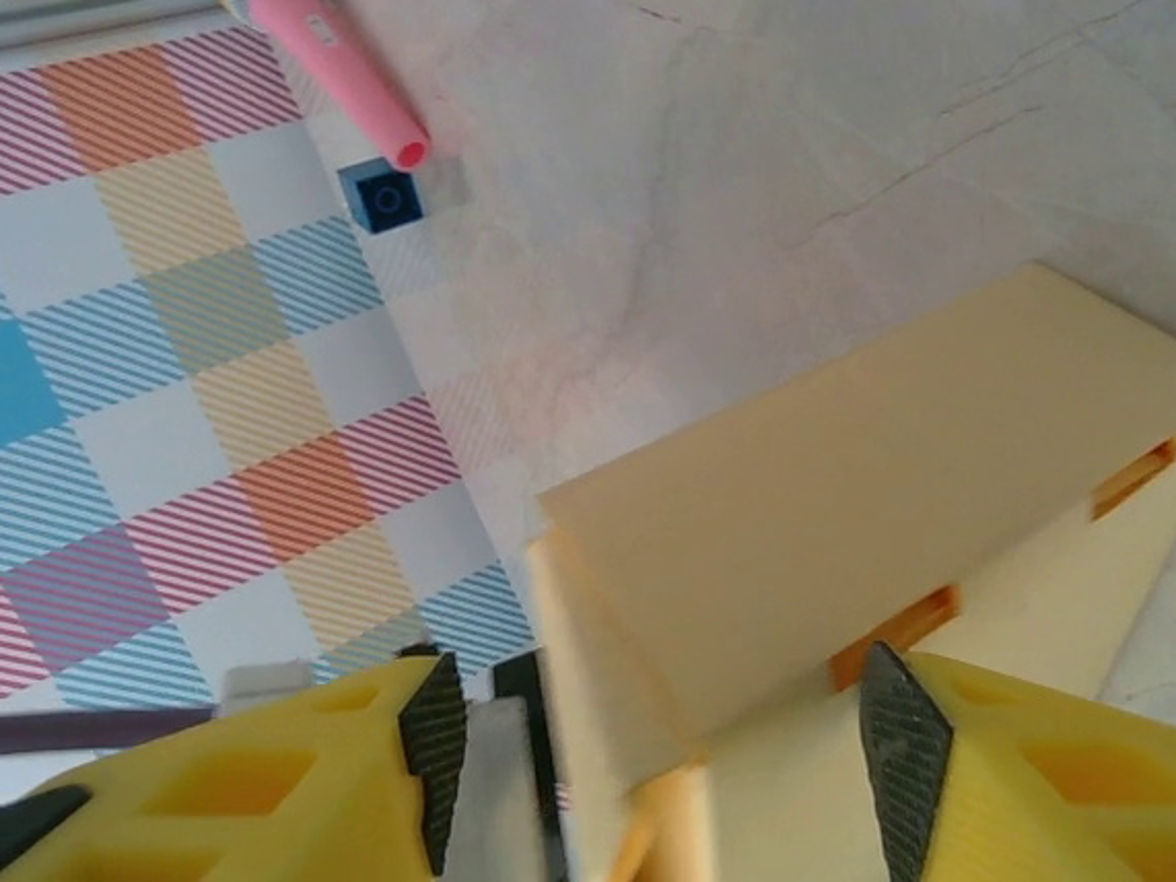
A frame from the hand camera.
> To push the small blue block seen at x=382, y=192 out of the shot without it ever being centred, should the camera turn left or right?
Right.
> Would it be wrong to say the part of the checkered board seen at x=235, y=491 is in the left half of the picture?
No.
